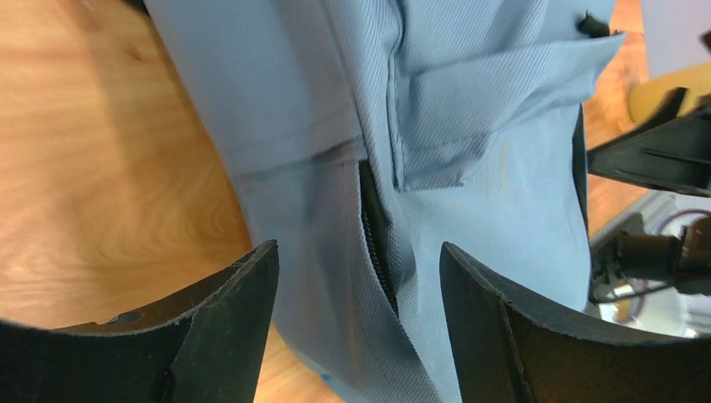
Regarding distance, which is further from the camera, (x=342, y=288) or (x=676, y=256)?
(x=676, y=256)

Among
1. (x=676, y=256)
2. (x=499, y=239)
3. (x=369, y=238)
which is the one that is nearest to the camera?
(x=369, y=238)

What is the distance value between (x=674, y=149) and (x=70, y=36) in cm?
40.2

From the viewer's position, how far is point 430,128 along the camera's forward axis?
0.136 m

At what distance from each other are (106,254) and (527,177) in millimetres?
230

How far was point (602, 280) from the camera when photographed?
1.546 feet

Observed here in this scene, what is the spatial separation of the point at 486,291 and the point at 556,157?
7.44 inches

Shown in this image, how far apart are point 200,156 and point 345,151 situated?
104 millimetres

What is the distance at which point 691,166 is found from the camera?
0.929 ft

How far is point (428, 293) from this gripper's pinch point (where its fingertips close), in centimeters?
3.6

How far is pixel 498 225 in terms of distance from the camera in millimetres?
197

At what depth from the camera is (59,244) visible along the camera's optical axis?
0.159m

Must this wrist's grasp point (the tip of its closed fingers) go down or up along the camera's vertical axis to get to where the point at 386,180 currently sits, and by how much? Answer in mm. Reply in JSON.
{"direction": "up", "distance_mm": 26}

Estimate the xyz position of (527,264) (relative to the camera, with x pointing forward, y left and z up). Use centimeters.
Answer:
(21.4, -9.8, -3.5)

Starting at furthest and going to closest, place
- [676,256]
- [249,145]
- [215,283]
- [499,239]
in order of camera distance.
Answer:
1. [676,256]
2. [499,239]
3. [249,145]
4. [215,283]

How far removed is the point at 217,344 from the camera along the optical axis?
0.275 feet

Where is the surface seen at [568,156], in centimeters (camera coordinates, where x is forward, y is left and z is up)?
(25.9, -14.9, 3.5)

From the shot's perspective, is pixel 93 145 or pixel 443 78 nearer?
pixel 443 78

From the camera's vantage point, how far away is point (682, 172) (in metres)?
0.286

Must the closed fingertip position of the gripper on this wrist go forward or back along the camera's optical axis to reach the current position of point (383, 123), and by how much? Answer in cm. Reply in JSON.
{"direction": "back", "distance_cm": 2.6}

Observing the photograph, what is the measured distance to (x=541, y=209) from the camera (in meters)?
0.228

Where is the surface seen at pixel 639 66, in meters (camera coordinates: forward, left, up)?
(0.591, -0.458, 0.228)

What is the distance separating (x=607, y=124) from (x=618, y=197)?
111 mm

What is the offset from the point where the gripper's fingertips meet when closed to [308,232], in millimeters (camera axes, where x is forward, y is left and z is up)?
(3, 21, 6)

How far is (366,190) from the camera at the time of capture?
0.415ft

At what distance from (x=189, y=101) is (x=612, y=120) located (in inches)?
22.43

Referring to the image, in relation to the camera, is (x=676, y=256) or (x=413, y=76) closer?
(x=413, y=76)
